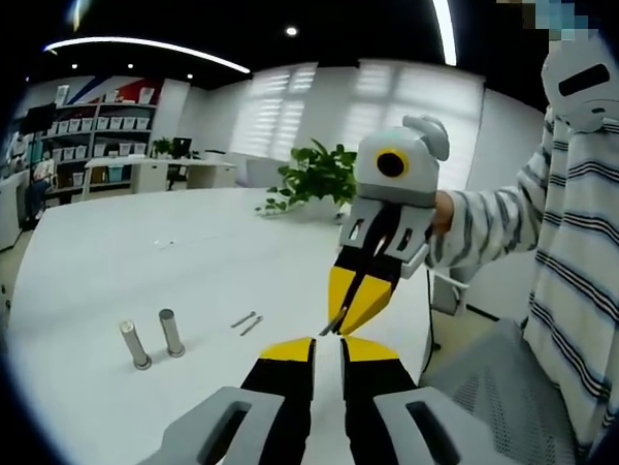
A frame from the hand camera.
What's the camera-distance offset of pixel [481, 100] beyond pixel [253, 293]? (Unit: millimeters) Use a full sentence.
Along the optical axis, pixel [481, 100] is offset behind pixel [253, 293] by 1210mm.
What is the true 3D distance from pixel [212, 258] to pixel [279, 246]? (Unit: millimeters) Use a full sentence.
Measured point to point, pixel [212, 258] and pixel [279, 246] are 207mm apart.
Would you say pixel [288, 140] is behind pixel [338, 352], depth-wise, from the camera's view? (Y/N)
Y
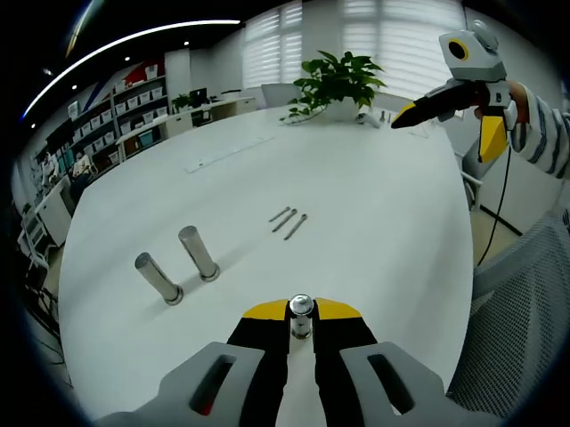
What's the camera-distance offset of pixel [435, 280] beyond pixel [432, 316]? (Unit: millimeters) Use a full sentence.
Along the optical axis, pixel [435, 280] is offset behind pixel [432, 316] by 33mm.
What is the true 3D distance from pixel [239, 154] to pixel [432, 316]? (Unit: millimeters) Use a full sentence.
Measured point to point, pixel [239, 154] and pixel [432, 316] are 513mm apart.
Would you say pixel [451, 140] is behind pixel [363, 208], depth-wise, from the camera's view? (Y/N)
Y
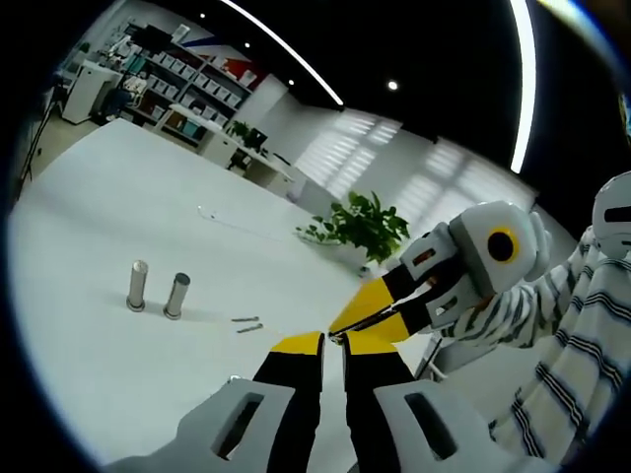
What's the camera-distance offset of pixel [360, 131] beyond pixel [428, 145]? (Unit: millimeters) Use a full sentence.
Along the optical axis, pixel [360, 131] is offset behind pixel [428, 145] by 806mm.
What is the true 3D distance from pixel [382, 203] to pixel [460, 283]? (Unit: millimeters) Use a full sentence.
Measured point to point, pixel [382, 203] and pixel [460, 283] are 2833mm apart.
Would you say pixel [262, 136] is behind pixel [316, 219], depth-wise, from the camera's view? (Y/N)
Y
